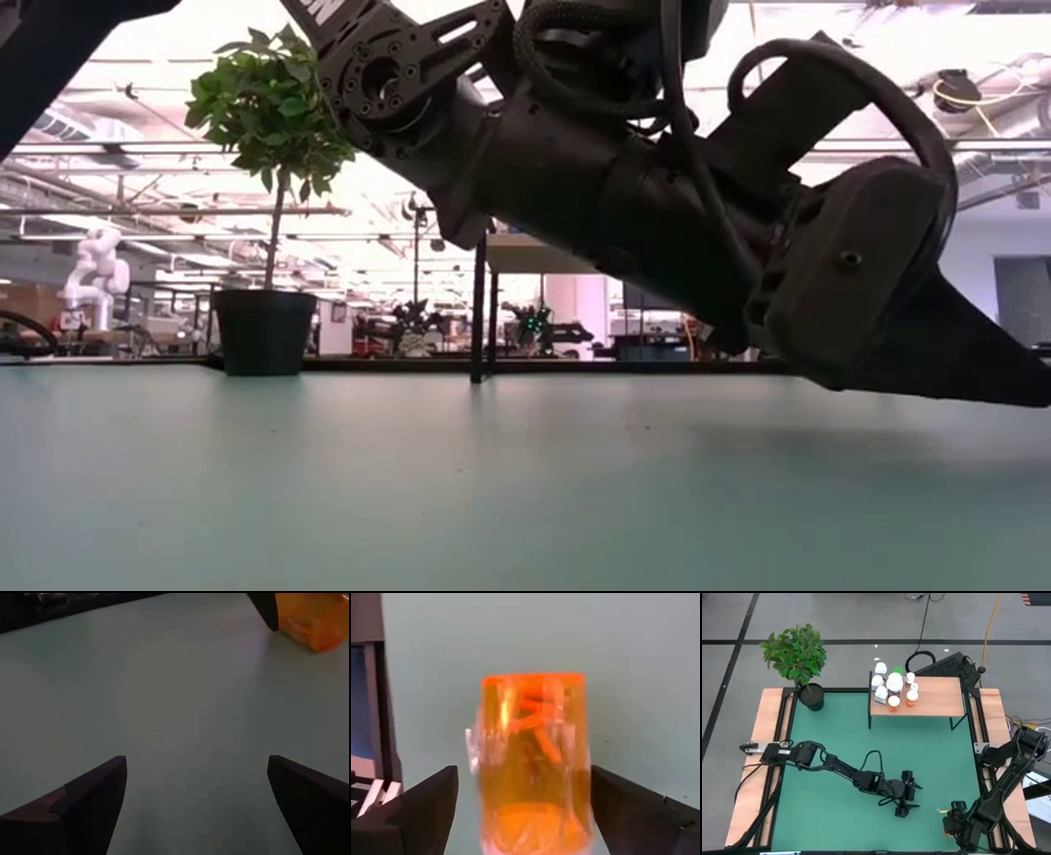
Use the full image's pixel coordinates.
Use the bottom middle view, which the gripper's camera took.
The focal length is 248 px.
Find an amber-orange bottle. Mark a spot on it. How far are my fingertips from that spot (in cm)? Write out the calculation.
Where the fingertips would meet: pixel (520, 774), depth ~ 10.9 cm
Amber-orange bottle: pixel (533, 761), depth ~ 8.6 cm
Ahead = object depth - fingertip depth = 8.6 - 10.9 = -2.3 cm
Right of the fingertips ~ 0.2 cm
Down from the fingertips ~ -0.8 cm
Straight-line distance = sqrt(ahead**2 + right**2 + down**2) = sqrt((-2.3)**2 + 0.2**2 + (-0.8)**2) = 2.4 cm
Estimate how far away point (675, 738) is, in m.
0.09
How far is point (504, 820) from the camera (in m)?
0.09
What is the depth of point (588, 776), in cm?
9.2
